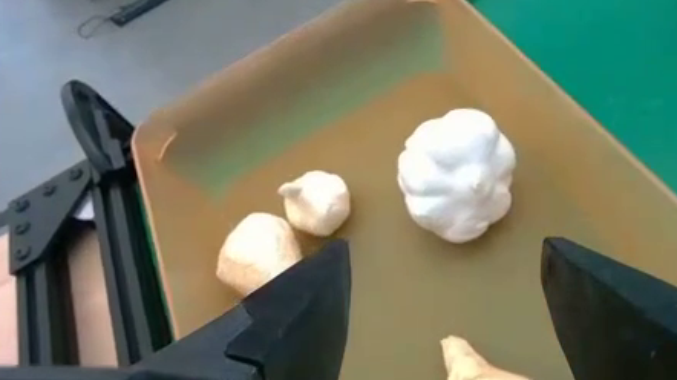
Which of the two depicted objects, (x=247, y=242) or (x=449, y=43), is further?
(x=449, y=43)

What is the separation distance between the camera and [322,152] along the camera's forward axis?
1.017 ft

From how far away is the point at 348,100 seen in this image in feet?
1.02

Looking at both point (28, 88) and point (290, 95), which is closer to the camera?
point (290, 95)

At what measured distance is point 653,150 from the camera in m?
0.24

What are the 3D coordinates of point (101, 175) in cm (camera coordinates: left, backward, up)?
(14.7, -33.0, 0.9)

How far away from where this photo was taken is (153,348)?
10.32 inches

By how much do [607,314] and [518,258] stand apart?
0.555 feet

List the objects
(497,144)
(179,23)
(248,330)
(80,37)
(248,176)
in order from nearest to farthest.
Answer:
(248,330)
(497,144)
(248,176)
(179,23)
(80,37)

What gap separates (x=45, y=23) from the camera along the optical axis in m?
2.46

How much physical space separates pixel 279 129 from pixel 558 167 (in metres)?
0.17

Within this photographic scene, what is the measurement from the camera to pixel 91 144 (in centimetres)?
33.3

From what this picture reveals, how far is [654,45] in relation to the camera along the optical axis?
0.881ft

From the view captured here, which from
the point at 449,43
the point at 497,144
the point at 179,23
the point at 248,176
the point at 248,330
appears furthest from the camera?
the point at 179,23

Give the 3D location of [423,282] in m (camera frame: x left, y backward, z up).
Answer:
(-0.043, -0.247, -0.046)

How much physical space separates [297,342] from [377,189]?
0.21 metres

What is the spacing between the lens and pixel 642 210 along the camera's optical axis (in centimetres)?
18.0

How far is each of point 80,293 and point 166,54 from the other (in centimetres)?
184.7

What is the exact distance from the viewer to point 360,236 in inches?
10.70

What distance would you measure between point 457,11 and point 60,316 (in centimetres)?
28.1

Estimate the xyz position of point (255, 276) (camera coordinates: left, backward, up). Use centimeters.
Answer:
(3.9, -24.6, -4.1)

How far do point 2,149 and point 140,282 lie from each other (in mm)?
2099

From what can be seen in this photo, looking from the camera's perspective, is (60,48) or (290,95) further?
(60,48)
